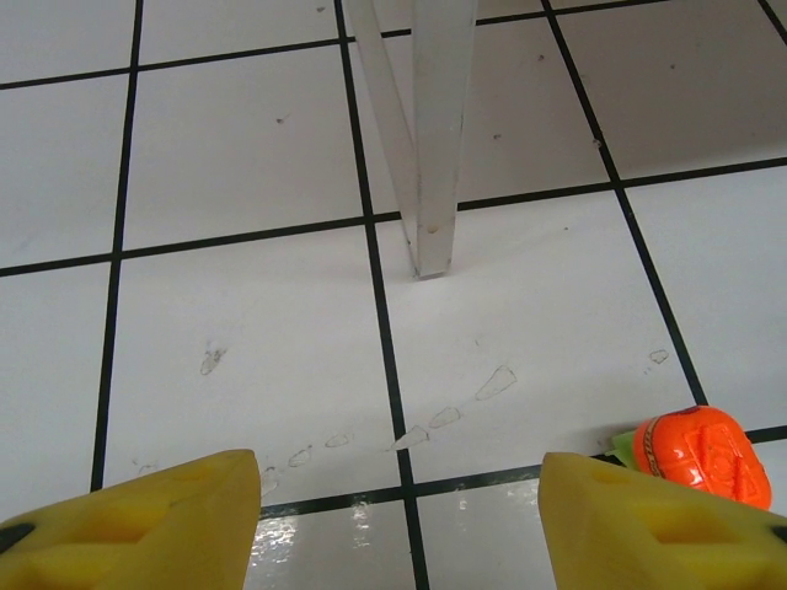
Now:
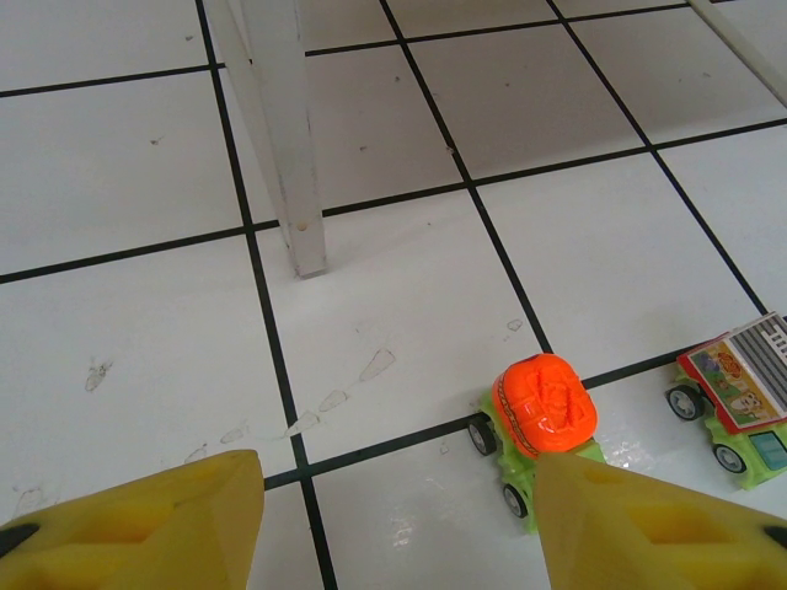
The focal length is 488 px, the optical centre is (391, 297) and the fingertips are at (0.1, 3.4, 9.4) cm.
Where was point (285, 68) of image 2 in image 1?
[450, 61]
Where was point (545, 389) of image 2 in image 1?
[708, 451]
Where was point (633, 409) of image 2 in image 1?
out of view
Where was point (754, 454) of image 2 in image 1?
out of view
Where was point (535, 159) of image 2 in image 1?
[700, 158]
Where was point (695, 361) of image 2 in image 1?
out of view
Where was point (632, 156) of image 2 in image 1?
out of view
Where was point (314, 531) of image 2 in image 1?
[414, 556]
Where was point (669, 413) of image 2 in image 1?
out of view
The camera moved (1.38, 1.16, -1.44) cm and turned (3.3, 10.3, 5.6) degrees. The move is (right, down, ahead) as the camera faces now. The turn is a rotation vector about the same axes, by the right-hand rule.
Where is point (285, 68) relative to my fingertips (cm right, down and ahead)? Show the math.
Match in image 1: (450, 61)
Lens distortion: small
Corrected for the turn = (450, 61) rotated by (-3.3, -10.3, -5.6) degrees = (340, 95)
Shift in x = 340 - 285 = 55 px
Pixels from centre = 340 - 391 = -51 px
Depth = (focal length * move right - pixels from centre * move ahead) / shift = (488 * 1.38 - (-51) * (-1.44)) / 55 = (673.44 - 73.44) / 55 = 600 / 55 = 10.9 cm
Right of the camera = (x - centre x) * depth / focal length = (285 - 391) * 10.9 / 488 = -2.4 cm
Down from the camera = (y - centre y) * depth / focal length = (68 - 297) * 10.9 / 488 = -5.1 cm
Offset = (right, down, depth) - fingertips = (-2.4, -5.1, 10.9) - (0.1, 3.4, 9.4) = (-2.5, -8.5, 1.5) cm
Between the fingers? no
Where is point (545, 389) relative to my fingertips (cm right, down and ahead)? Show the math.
Match in image 1: (708, 451)
Lens distortion: small
Corrected for the turn = (708, 451) rotated by (-3.3, -10.3, -5.6) degrees = (613, 441)
Shift in x = 613 - 545 = 68 px
Pixels from centre = 613 - 391 = 222 px
Depth = (focal length * move right - pixels from centre * move ahead) / shift = (488 * 1.38 - 222 * (-1.44)) / 68 = (673.44 - (-319.68)) / 68 = 993.12 / 68 = 14.6 cm
Right of the camera = (x - centre x) * depth / focal length = (545 - 391) * 14.6 / 488 = 4.6 cm
Down from the camera = (y - centre y) * depth / focal length = (389 - 297) * 14.6 / 488 = 2.8 cm
Offset = (right, down, depth) - fingertips = (4.6, 2.8, 14.6) - (0.1, 3.4, 9.4) = (4.5, -0.6, 5.2) cm
Between the fingers? no
